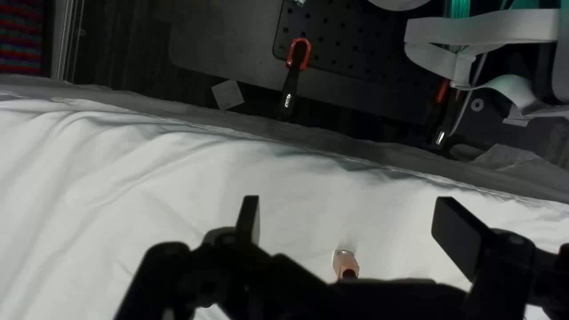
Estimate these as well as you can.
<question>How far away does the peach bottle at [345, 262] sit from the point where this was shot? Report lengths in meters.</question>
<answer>0.463 meters</answer>
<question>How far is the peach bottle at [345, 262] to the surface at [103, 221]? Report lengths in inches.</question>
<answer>13.6 inches</answer>
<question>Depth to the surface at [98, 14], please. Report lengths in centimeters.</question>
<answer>119.3 centimeters</answer>
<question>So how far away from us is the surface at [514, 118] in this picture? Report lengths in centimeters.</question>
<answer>49.6 centimeters</answer>
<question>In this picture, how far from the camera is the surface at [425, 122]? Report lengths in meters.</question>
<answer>0.493 meters</answer>
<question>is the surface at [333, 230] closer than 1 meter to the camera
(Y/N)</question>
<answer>Y</answer>
